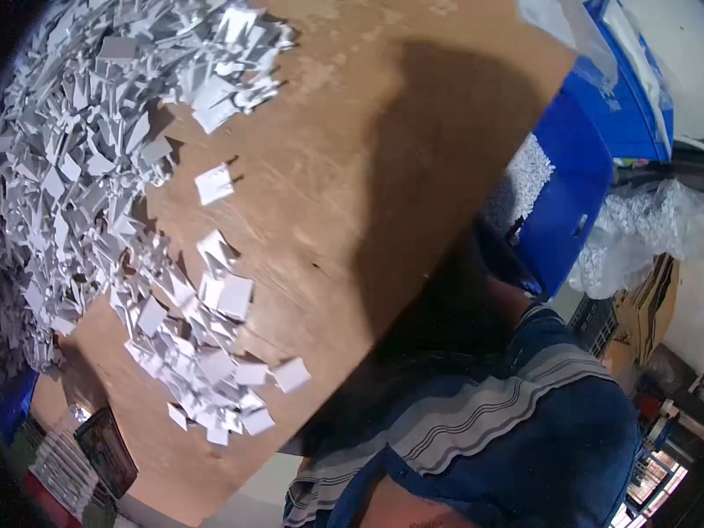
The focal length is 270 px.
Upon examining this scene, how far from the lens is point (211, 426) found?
209 mm

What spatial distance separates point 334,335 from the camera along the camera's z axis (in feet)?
0.741

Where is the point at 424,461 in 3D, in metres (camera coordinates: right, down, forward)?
(0.067, 0.197, 0.210)

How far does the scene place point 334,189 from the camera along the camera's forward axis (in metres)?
0.199

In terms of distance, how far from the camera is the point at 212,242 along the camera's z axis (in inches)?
7.39

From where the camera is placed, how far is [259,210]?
0.194m

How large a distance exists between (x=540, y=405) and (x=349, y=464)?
0.232 m

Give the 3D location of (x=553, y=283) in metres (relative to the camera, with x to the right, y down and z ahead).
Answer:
(0.618, 0.063, 0.667)

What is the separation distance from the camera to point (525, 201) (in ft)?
2.756

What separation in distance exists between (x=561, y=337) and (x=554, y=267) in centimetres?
54.4

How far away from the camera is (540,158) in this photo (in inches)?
31.90

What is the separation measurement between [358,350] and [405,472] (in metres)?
0.146

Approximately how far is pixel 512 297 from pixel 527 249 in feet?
1.377

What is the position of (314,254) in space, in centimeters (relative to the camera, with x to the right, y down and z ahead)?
(-2.9, -0.8, 20.8)

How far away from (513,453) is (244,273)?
11.39 inches

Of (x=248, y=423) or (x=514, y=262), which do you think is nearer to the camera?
(x=248, y=423)

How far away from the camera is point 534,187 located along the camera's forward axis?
840 millimetres

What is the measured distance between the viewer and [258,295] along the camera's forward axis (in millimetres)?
207

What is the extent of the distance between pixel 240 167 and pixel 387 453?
1.057 feet
